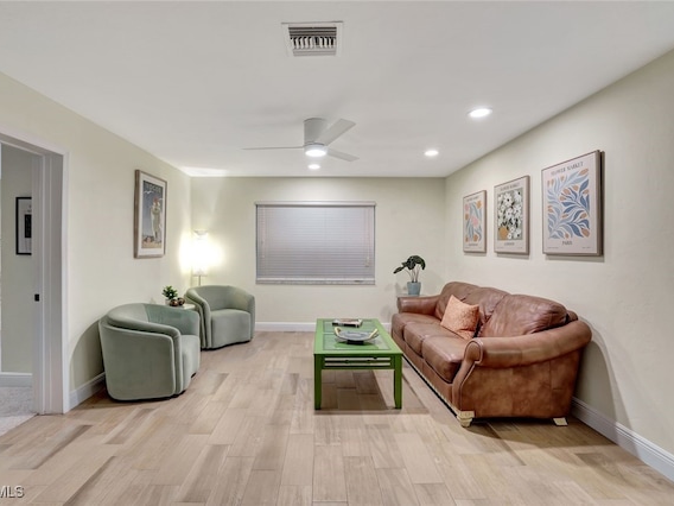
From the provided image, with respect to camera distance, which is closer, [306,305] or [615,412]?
[615,412]

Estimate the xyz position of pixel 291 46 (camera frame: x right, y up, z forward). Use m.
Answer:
(-0.25, 1.14, 1.92)

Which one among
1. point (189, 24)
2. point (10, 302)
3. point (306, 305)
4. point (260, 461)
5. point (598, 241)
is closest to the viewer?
point (189, 24)

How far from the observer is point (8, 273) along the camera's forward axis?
3.18 meters

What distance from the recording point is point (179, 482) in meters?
1.97

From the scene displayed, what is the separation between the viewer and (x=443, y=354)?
2.99m

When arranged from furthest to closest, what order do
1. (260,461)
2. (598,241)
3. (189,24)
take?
(598,241)
(260,461)
(189,24)

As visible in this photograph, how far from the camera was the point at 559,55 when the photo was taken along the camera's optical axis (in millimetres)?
2084

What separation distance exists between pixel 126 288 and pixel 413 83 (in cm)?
339

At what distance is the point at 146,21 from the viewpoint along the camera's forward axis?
1686mm

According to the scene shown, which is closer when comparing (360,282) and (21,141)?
(21,141)

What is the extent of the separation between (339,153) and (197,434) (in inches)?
105

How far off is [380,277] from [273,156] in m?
2.58

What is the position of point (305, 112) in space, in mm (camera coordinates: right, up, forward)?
(-262, 1156, 2864)

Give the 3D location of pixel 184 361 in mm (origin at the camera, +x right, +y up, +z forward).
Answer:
(-1420, -1008, 3187)

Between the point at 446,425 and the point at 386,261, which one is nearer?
the point at 446,425

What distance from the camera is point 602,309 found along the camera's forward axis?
2.60 metres

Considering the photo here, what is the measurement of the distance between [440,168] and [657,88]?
290 centimetres

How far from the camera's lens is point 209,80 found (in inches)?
90.7

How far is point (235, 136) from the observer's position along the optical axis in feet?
11.4

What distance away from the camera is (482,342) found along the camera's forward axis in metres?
2.60

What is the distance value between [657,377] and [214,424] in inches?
117

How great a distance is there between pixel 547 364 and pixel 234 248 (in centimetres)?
444
